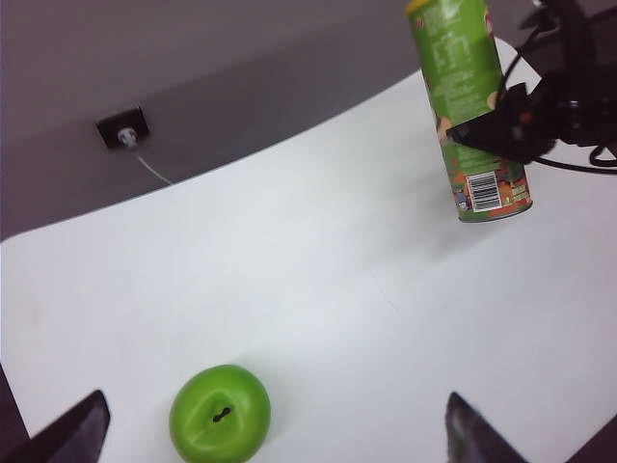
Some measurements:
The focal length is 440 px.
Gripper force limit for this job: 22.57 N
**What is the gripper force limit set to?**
22.57 N

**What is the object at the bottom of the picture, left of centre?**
A green apple

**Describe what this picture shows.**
A robot gripper holds a green patterned can above a white table, with a green apple on the table and a dark socket with a plug in it behind.

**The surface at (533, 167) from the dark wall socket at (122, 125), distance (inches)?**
About 29.3 inches, straight-line.

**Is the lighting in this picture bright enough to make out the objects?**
Yes, bright enough

